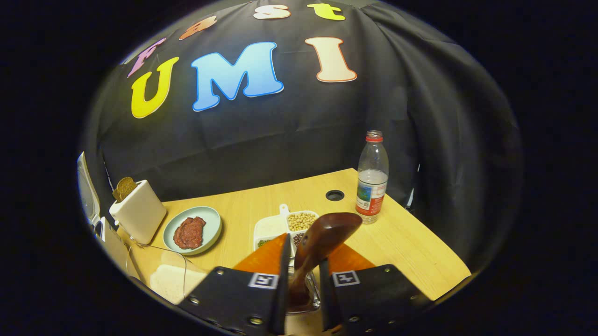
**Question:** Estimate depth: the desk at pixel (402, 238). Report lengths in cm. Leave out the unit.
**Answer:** 22.2

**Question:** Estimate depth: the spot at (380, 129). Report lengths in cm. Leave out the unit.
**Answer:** 55.1

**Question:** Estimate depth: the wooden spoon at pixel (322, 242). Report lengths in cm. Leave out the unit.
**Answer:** 7.4

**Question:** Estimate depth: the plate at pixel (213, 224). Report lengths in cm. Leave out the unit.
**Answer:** 32.5

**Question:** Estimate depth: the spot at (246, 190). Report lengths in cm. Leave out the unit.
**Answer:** 51.7

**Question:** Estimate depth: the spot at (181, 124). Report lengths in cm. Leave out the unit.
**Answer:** 39.9

